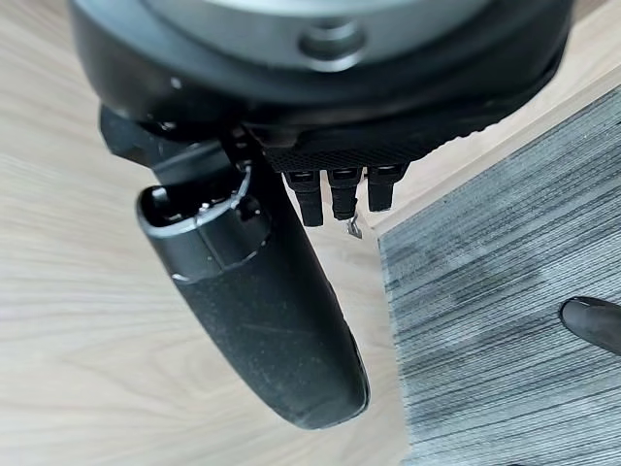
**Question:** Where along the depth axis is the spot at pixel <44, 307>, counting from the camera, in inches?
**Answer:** around 7.2 in

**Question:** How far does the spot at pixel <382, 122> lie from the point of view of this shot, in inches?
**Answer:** around 2.2 in

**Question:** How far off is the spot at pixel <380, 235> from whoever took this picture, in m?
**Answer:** around 0.701 m

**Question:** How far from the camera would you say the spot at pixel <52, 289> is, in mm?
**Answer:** around 190 mm

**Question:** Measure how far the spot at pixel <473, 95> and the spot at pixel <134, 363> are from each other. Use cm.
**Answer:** around 25.4 cm

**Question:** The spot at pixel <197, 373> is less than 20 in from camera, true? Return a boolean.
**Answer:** true

